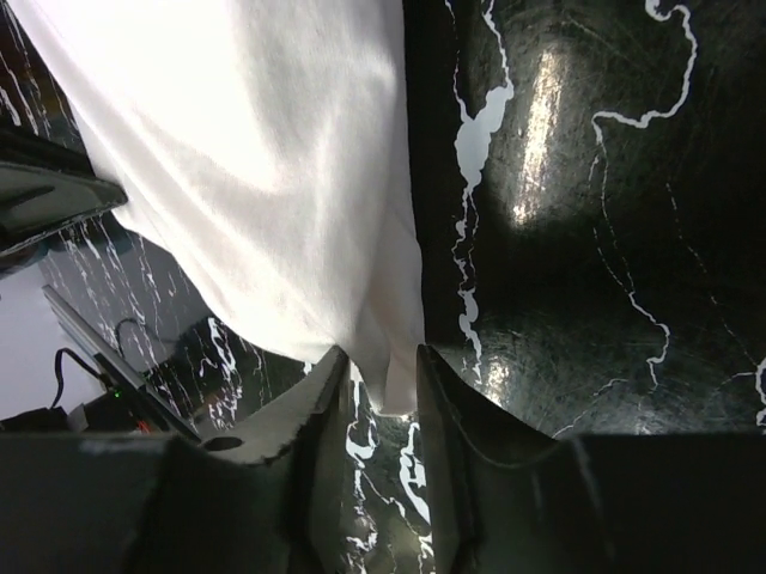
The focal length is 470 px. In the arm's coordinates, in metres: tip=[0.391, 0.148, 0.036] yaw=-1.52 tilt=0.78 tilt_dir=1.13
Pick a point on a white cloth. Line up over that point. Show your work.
White cloth: at (245, 120)
Going straight down, the gripper lands at: (406, 336)
Offset right in the image: about -0.068 m
Offset up in the image: about 0.062 m
Image right, in the arm's axes = (cos(yaw), sin(yaw)) = (cos(-1.52), sin(-1.52)) = (0.051, -0.999)
Image up, in the arm's axes = (-sin(yaw), cos(yaw)) = (0.999, 0.051)
Move = offset right * image right + offset up * image up = -0.068 * (0.051, -0.999) + 0.062 * (0.999, 0.051) = (0.058, 0.071) m
New position = tip + move = (0.391, 0.148) + (0.058, 0.071) = (0.449, 0.219) m
Length of the move = sqrt(0.058^2 + 0.071^2) = 0.092 m
Lined up to begin with (within 0.02 m)? 0.092 >= 0.02, so no
